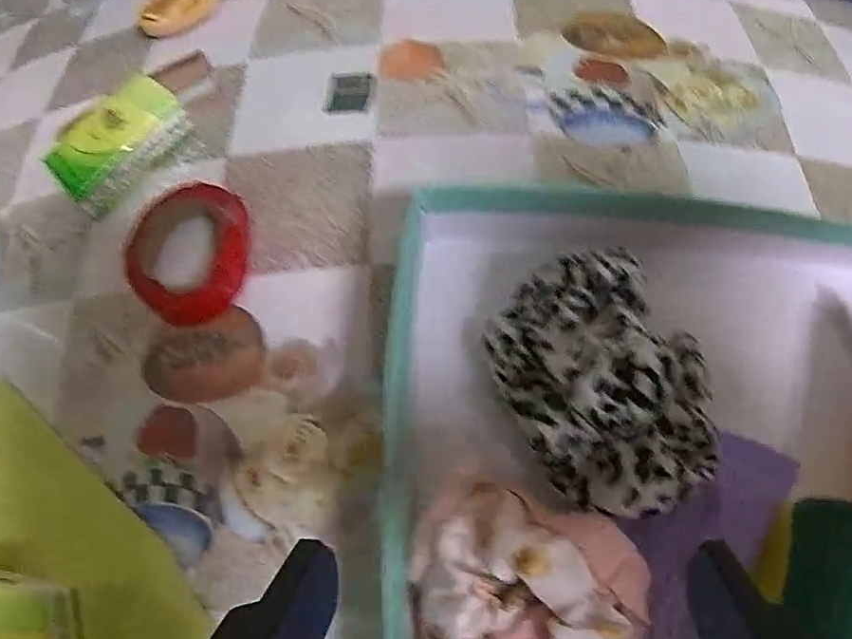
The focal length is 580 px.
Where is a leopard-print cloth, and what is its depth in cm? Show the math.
Pixel: (607, 402)
Opposite edges: (525, 435), (692, 338)
Apparent size = √((692 − 525)² + (435 − 338)²) = 193 px
Real size ≈ 5.3 cm
Distance = focal length × real size ÷ apparent size = 580 × 5.3 ÷ 193 = 15.9 cm
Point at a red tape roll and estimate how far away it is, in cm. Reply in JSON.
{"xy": [180, 308], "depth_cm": 18.4}
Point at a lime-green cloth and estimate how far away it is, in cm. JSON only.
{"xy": [17, 505], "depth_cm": 16.5}
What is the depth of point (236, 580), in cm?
17.3
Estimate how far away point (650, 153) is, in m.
0.23
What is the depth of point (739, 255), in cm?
21.7
